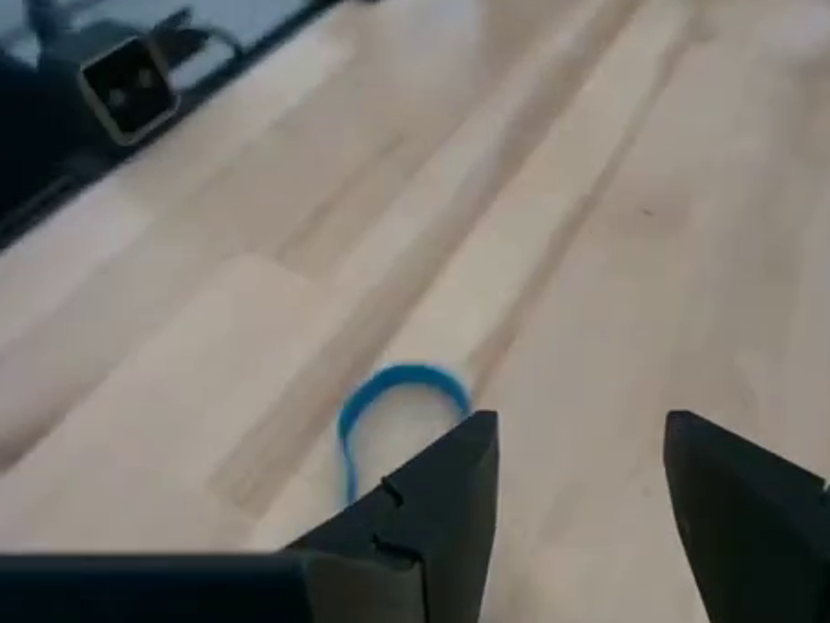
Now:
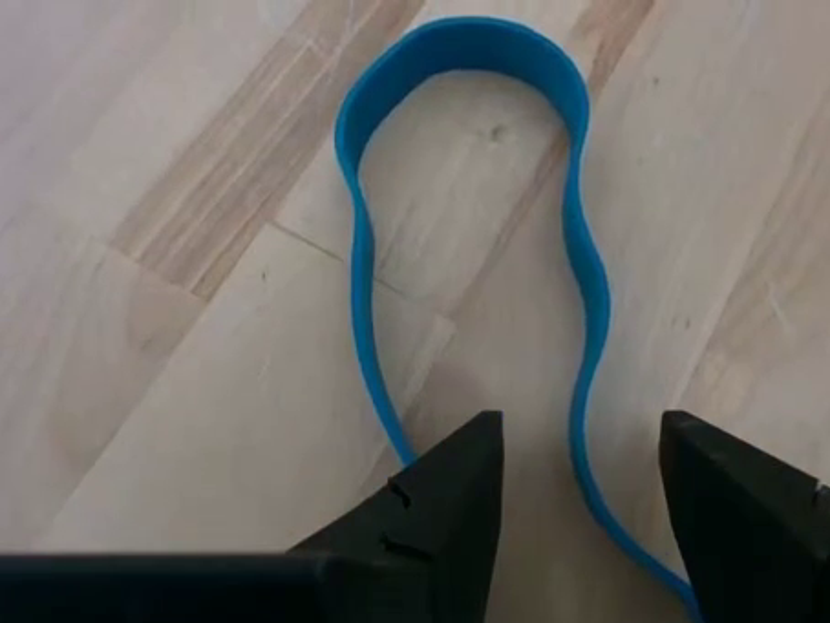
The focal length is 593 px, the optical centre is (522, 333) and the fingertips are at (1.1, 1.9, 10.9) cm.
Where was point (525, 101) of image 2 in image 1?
[441, 401]
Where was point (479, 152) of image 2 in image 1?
[416, 431]
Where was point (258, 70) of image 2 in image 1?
[294, 386]
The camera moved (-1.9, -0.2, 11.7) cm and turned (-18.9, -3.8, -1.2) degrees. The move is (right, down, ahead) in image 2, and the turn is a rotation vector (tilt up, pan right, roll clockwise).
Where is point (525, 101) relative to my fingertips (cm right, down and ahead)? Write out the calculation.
Match in image 1: (441, 401)
Lens distortion: small
With the camera's turn undone = (441, 401) rotated by (18.9, 3.8, 1.2) degrees = (481, 202)
Parallax in y = 202 − 101 = 101 px
Pixels from centre = 202 − 333 = -131 px
Depth = (focal length × move down − pixels from centre × move ahead) ÷ parallax = (593 × (-0.2) − (-131) × 11.7) ÷ 101 = (-118.6 − (-1532.7)) ÷ 101 = 1414.1 ÷ 101 = 14.0 cm
Right of the camera = (x − centre x) × depth ÷ focal length = (525 − 522) × 14.0 ÷ 593 = 0.1 cm
Down from the camera = (y − centre y) × depth ÷ focal length = (101 − 333) × 14.0 ÷ 593 = -5.5 cm
From the fingertips = (right, down, depth) − fingertips = (0.1, -5.5, 14.0) − (1.1, 1.9, 10.9) = (-1.0, -7.4, 3.1) cm
Between the fingers? no
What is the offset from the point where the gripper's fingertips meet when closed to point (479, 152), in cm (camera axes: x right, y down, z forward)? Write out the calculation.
Match in image 1: (416, 431)
Lens distortion: small
With the camera's turn undone = (416, 431) rotated by (18.9, 3.8, 1.2) degrees = (456, 232)
Parallax in y = 232 − 152 = 80 px
Pixels from centre = 232 − 333 = -101 px
Depth = (focal length × move down − pixels from centre × move ahead) ÷ parallax = (593 × (-0.2) − (-101) × 11.7) ÷ 80 = (-118.6 − (-1181.7)) ÷ 80 = 1063.1 ÷ 80 = 13.3 cm
Right of the camera = (x − centre x) × depth ÷ focal length = (479 − 522) × 13.3 ÷ 593 = -1.0 cm
Down from the camera = (y − centre y) × depth ÷ focal length = (152 − 333) × 13.3 ÷ 593 = -4.1 cm
From the fingertips = (right, down, depth) − fingertips = (-1.0, -4.1, 13.3) − (1.1, 1.9, 10.9) = (-2.1, -6.0, 2.4) cm
Between the fingers? no
